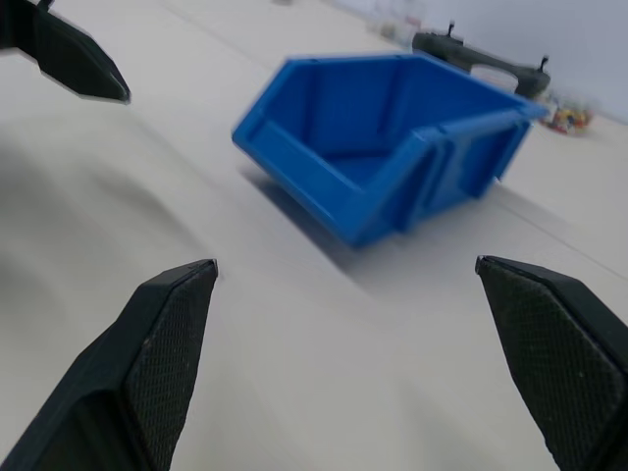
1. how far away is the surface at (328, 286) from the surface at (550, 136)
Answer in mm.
415 millimetres.
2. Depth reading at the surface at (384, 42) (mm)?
709 millimetres.
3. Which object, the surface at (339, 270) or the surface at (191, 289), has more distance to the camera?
The surface at (339, 270).
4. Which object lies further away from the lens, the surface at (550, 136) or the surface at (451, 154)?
The surface at (550, 136).
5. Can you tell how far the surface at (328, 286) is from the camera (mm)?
220 millimetres.
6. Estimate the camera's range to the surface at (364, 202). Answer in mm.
204 millimetres.
